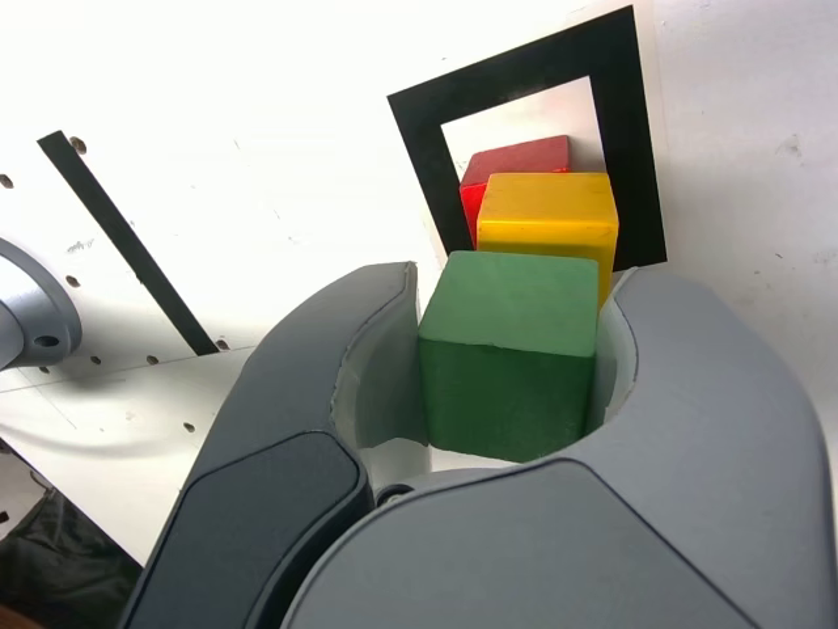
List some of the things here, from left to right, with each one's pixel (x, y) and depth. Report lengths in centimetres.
- red cube: [546, 155], 19.6 cm
- yellow cube: [550, 214], 15.0 cm

